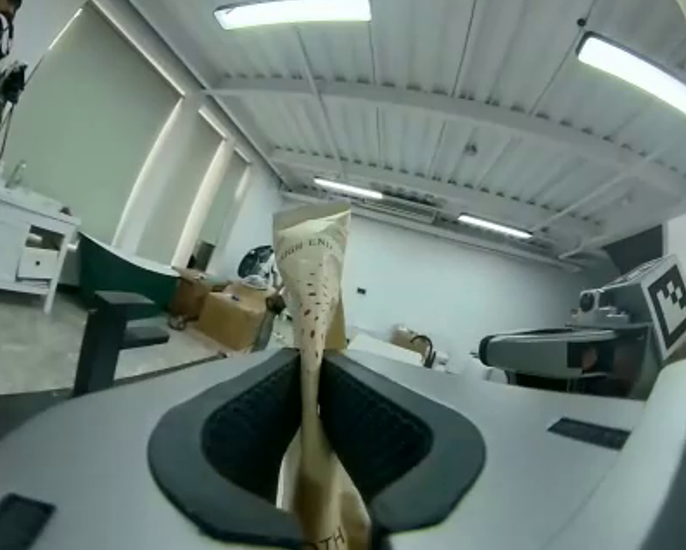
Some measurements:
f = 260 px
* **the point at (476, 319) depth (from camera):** 4.96 m
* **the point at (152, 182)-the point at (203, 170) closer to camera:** The point at (152, 182)
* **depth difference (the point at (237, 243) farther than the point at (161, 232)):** 1.63 m
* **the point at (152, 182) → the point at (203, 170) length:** 1.00 m
